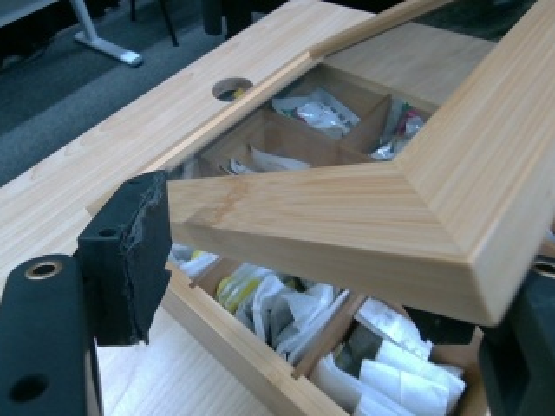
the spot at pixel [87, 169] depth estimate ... 366 mm.
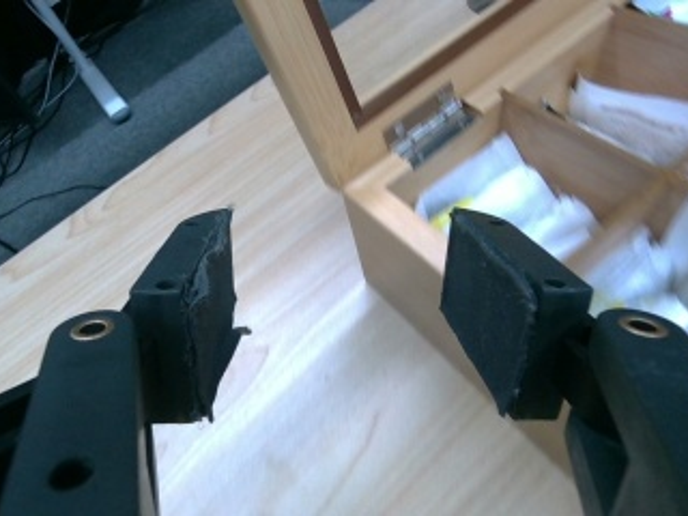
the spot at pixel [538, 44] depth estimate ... 212 mm.
